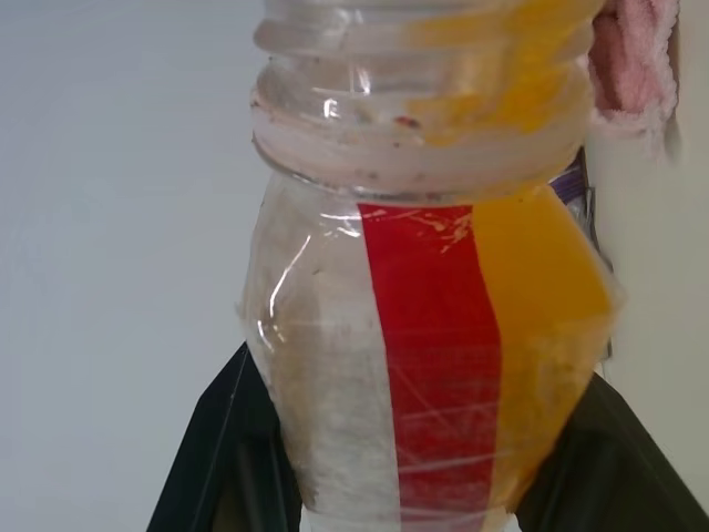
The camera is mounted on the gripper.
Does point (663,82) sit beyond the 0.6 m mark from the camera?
no
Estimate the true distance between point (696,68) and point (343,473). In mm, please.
357
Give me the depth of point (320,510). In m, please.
0.071
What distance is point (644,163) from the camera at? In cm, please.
33.9
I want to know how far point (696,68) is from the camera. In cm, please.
28.5
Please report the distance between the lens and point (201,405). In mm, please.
72
